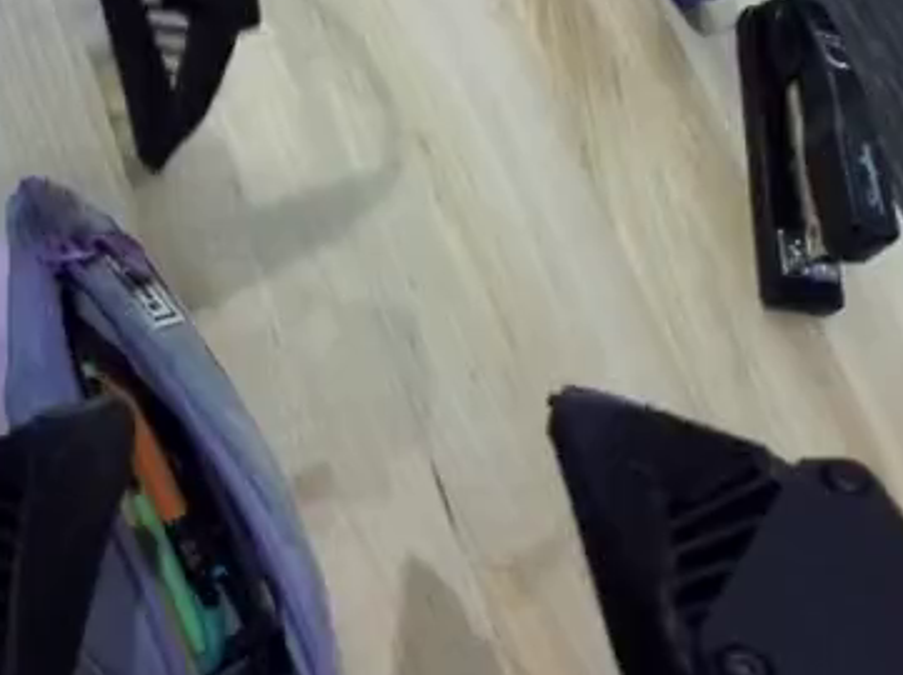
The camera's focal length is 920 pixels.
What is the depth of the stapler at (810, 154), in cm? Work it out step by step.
True size ≈ 6.4 cm
Opposite edges: (749, 160), (879, 148)
Size in pixels = √((879 − 749)² + (160 − 148)²) = 131 px
Distance = focal length × true size ÷ size in pixels = 920 × 6.4 ÷ 131 = 44.9 cm
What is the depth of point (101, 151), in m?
0.418
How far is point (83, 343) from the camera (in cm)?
30.0
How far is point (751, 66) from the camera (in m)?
0.511
